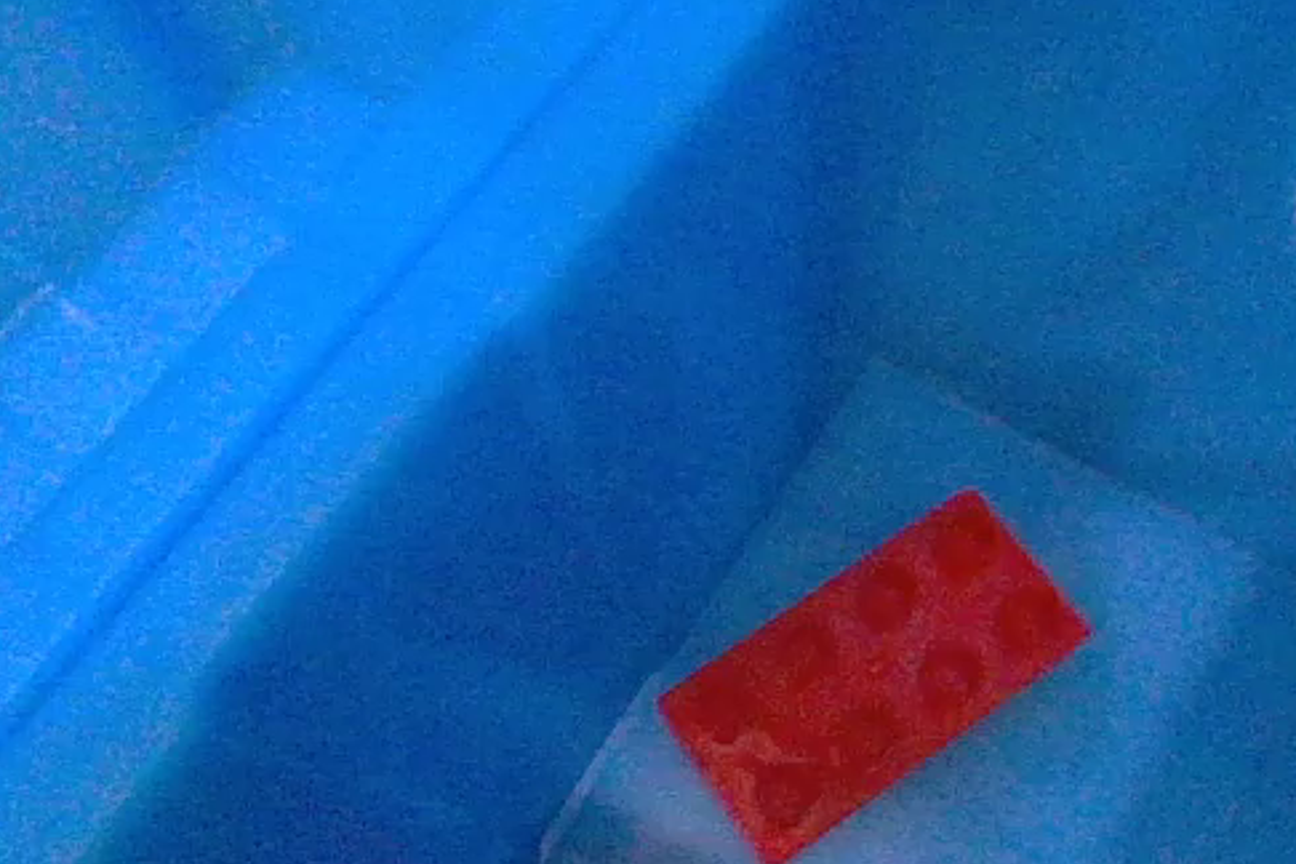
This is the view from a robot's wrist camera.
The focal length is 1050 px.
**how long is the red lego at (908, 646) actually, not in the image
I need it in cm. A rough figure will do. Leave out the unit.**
6

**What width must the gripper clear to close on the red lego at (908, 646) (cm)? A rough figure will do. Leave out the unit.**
3

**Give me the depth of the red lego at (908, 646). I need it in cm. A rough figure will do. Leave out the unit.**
16

